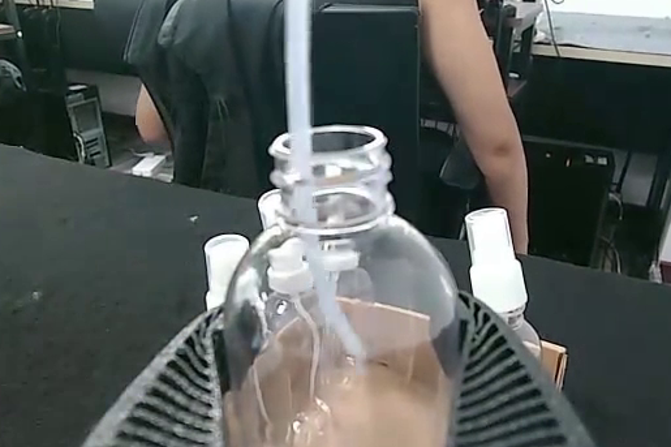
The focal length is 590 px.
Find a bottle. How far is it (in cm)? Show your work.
Position in the image: (340, 430)
Edges: (224, 323), (459, 323)
Apparent size = 459 - 224 = 235 px
Physical size: about 4.6 cm
Distance = focal length * physical size / apparent size = 590 * 4.6 / 235 = 11.5 cm
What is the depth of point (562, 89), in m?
1.712
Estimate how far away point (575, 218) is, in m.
1.710
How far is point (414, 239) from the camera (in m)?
0.120
